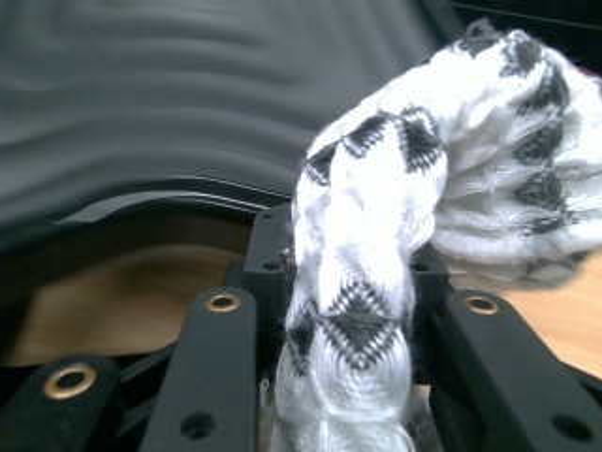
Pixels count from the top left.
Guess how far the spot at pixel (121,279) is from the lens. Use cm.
24.9 centimeters.

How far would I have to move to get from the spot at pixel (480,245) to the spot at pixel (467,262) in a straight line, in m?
0.008 meters.

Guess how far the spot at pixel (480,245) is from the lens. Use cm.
10.7 centimeters.

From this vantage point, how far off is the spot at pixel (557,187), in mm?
98 millimeters.

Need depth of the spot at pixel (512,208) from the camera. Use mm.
101 millimeters.

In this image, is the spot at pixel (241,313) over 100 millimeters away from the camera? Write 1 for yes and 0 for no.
0

